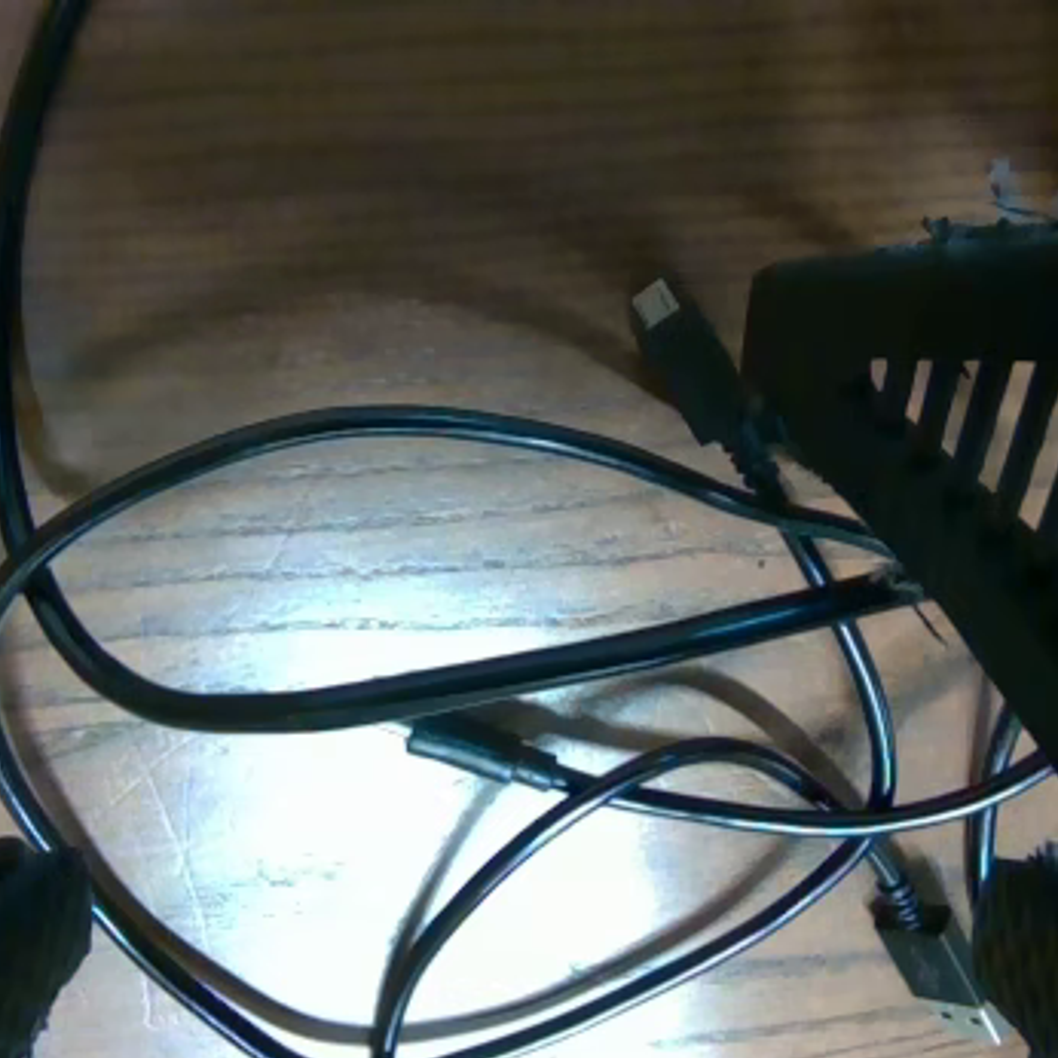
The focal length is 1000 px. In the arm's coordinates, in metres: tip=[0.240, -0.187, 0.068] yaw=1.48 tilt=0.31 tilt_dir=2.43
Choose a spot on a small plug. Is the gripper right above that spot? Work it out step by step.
Small plug: pixel (931, 949)
Where the gripper would land: (450, 657)
Gap right in the picture: about 0.092 m
Gap up in the picture: about -0.061 m
Picture right, in the arm's axes = (cos(yaw), sin(yaw)) = (cos(1.48), sin(1.48)) = (0.091, 0.996)
Picture up, in the arm's axes = (-sin(yaw), cos(yaw)) = (-0.996, 0.091)
Move = gap right * picture right + gap up * picture up = 0.092 * (0.091, 0.996) + (-0.061) * (-0.996, 0.091) = (0.069, 0.086) m
New position = tip + move = (0.240, -0.187) + (0.069, 0.086) = (0.309, -0.101) m
Distance to move = sqrt(0.069^2 + 0.086^2) = 0.110 m
Lined up (within 0.02 m)? 0.110 >= 0.02, so no
